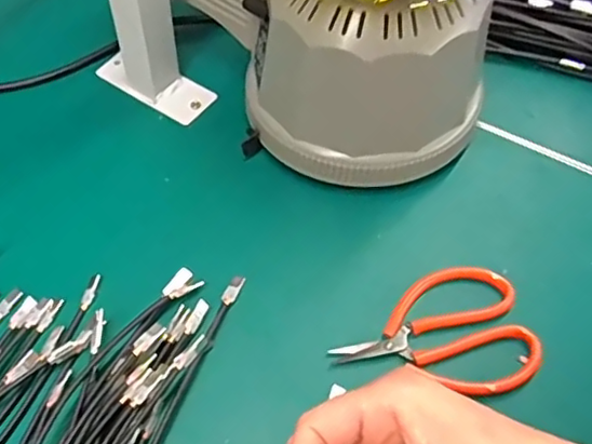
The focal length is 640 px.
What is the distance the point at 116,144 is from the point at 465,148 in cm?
25.0

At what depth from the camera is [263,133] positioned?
0.453 m

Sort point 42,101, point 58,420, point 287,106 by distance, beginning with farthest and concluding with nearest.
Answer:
1. point 42,101
2. point 287,106
3. point 58,420

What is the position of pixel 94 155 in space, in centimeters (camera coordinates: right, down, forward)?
(-15.0, -5.0, 46.5)

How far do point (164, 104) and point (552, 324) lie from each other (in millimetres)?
308

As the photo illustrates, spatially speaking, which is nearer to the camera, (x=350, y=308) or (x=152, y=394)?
(x=152, y=394)

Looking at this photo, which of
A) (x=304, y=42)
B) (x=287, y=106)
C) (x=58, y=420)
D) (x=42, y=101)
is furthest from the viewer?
(x=42, y=101)

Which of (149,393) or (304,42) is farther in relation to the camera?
(304,42)

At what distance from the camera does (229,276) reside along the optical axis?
0.405m

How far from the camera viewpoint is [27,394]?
35.7 centimetres

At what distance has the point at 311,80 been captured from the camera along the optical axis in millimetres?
402

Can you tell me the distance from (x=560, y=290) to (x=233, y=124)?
0.243 metres

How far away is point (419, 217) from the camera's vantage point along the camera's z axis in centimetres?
43.9

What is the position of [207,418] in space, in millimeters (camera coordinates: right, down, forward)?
(-50, 111, 356)

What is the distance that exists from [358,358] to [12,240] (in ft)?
0.786

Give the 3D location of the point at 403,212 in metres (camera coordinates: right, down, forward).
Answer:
(0.069, -0.006, 0.441)

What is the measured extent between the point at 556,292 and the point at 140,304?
0.256m

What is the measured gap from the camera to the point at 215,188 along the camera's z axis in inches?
17.67

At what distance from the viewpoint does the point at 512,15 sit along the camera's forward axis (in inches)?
20.71

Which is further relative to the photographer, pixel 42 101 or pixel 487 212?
pixel 42 101

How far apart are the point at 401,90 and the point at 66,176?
0.240m

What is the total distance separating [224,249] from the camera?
41.8 cm

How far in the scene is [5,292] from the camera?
0.393 metres
